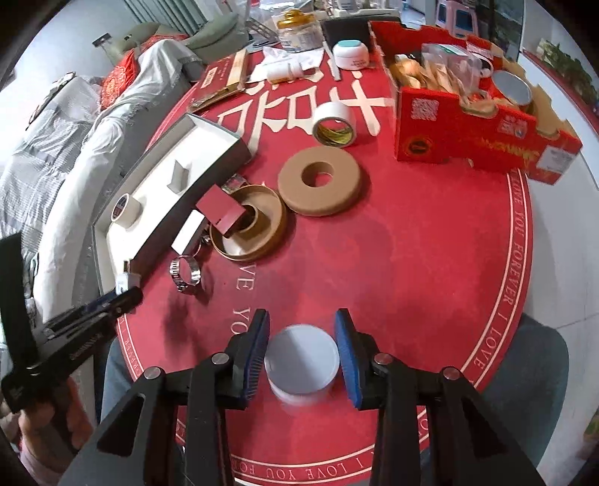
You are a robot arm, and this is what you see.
Along the camera's viewing axis, pixel <133, 375> is 21.4 cm out.
Along the optical axis, pixel <145, 170> is offset behind pixel <192, 225> by 10.9 cm.
Along the camera's viewing axis, pixel <299, 227> is 21.9 cm out.
From the viewpoint, pixel <151, 351> is farther than pixel <485, 228> by approximately 4.9 cm.
Looking through the camera, pixel <298, 161> is about 22.8 cm away.
